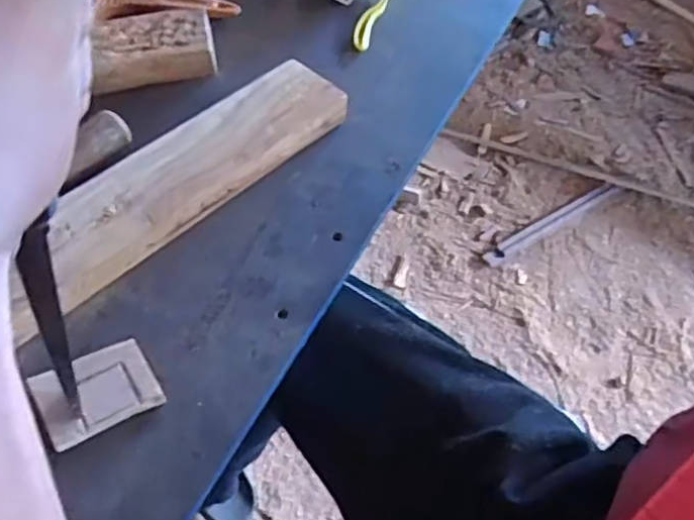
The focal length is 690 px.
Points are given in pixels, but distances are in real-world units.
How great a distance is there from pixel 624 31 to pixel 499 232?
802 mm

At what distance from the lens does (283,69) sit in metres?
0.51

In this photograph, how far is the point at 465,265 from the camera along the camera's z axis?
1382mm

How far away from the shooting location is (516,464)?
1.672ft

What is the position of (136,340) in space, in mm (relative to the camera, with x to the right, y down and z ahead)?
(-123, 47, 397)

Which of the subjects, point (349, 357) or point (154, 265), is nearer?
point (154, 265)

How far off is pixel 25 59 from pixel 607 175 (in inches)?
61.08

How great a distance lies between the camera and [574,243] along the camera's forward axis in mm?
1432

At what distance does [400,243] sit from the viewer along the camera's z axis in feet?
4.61

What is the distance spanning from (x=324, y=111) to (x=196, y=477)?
0.27 meters

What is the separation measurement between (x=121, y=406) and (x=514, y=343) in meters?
1.02

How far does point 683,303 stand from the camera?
1.38 m

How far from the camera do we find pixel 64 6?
0.15 m

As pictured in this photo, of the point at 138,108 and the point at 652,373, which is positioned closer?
the point at 138,108

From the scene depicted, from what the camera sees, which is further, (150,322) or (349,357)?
(349,357)

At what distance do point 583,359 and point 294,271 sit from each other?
98.0 cm

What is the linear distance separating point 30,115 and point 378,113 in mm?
394

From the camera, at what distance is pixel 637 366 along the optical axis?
4.186 feet

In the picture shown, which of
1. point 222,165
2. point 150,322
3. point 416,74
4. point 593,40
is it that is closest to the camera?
point 150,322

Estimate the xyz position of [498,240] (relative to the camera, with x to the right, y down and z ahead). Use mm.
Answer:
(310, -41, 1433)

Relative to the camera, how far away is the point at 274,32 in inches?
22.05

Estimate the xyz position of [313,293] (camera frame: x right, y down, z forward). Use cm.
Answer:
(-2.2, 2.0, 42.9)

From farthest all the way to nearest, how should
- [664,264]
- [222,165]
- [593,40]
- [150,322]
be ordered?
[593,40]
[664,264]
[222,165]
[150,322]
